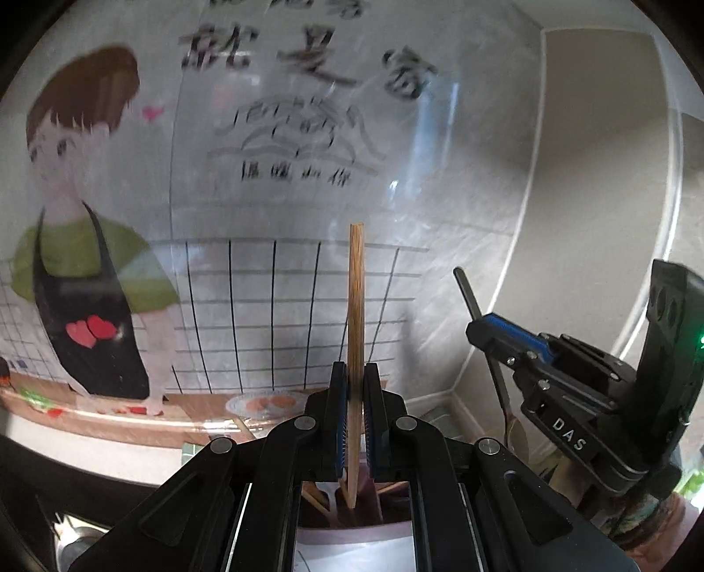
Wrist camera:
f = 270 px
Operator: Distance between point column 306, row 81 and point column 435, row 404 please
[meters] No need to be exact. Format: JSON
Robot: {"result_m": 0.49}
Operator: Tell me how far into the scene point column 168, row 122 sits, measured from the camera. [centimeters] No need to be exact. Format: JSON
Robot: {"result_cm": 15}
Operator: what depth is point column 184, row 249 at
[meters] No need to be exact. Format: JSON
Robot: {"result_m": 0.20}
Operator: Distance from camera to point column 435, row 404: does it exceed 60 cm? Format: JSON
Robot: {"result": false}
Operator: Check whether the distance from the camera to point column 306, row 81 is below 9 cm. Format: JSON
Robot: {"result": false}
